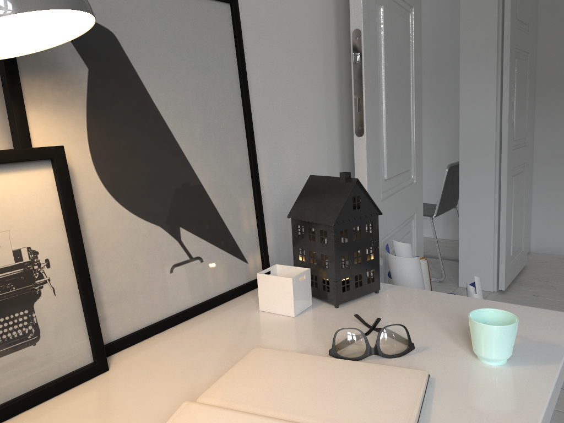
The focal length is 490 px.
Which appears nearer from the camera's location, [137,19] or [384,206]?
[137,19]

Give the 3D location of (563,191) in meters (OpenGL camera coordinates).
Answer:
(2.17, 0.14, -3.76)

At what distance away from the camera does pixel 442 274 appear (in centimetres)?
350

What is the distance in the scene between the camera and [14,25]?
584 mm

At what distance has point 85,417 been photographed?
606 mm

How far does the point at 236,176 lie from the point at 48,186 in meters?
0.41

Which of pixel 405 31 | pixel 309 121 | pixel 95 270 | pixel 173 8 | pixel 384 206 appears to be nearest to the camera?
pixel 95 270

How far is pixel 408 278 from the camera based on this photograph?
1.33 meters

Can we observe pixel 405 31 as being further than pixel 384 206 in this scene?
Yes

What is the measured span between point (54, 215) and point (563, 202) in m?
3.97

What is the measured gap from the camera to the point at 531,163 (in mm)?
3812

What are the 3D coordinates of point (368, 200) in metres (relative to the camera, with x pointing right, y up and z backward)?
(0.17, 0.02, -0.93)

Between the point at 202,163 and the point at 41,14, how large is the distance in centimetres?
41

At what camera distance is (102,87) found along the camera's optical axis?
0.77 metres

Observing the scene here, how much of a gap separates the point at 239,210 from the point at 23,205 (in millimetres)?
451

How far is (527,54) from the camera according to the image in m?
3.18

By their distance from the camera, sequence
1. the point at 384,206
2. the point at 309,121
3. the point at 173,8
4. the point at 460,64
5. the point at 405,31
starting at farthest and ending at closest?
the point at 460,64 > the point at 405,31 > the point at 384,206 > the point at 309,121 > the point at 173,8

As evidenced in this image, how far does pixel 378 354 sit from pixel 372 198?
683mm

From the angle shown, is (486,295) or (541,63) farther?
(541,63)

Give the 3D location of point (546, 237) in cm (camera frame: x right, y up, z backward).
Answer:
(211, -22, -389)

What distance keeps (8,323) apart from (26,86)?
322 mm

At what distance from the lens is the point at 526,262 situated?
11.6 ft

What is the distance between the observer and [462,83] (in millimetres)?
2989
